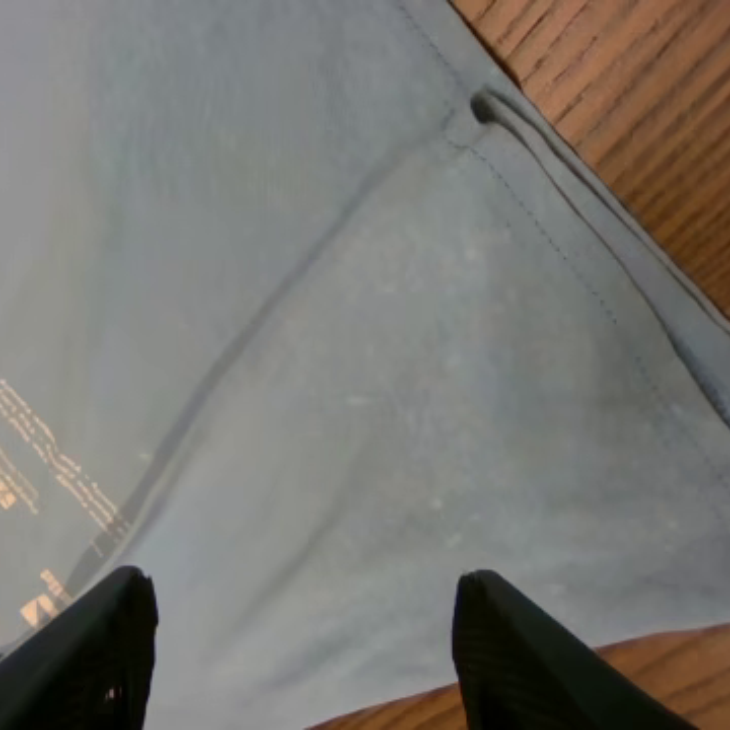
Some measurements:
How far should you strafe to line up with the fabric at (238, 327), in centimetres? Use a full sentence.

Compared with the fingertips, the fabric at (238, 327) sits off to the side by 2.3 centimetres to the left.

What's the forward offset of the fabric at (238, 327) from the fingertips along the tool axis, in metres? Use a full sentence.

To be level with the fabric at (238, 327), the gripper must still advance 0.143 metres.

